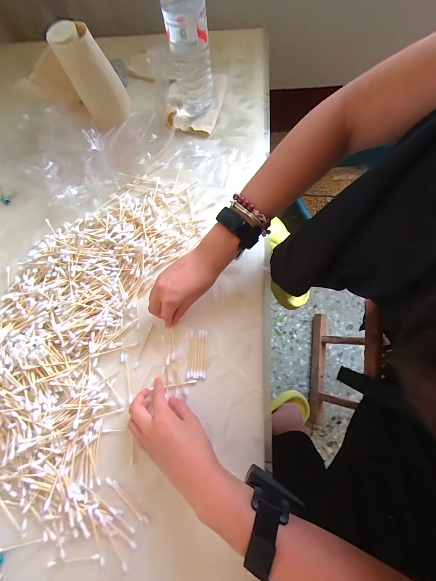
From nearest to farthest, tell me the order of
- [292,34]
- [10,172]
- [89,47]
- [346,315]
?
[89,47] → [292,34] → [10,172] → [346,315]

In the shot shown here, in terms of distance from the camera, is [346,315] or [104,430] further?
[346,315]

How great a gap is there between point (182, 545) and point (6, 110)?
30.96 inches

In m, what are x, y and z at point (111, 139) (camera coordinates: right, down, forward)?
(-0.199, -0.283, 0.456)

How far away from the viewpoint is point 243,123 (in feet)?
1.49

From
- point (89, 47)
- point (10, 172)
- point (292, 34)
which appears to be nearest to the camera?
point (89, 47)

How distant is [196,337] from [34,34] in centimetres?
91.7

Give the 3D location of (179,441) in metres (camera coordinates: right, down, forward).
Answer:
(-0.042, 0.166, 0.267)

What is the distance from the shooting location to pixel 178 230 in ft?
1.39

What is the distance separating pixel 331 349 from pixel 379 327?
0.995 ft

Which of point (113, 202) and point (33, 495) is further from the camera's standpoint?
point (113, 202)

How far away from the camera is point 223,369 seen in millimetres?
354

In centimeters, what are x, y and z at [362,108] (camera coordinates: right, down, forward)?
(13.5, -17.0, 22.8)

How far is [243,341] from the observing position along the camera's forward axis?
363 mm

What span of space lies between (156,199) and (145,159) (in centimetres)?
8.7

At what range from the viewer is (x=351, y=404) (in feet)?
1.96

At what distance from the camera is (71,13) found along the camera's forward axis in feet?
2.08

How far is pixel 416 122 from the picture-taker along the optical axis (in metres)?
0.21

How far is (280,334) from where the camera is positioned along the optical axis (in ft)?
2.47

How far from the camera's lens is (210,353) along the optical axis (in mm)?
359

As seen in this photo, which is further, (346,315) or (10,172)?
(346,315)

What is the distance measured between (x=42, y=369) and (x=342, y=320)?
744 mm

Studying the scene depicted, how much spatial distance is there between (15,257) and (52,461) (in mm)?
337
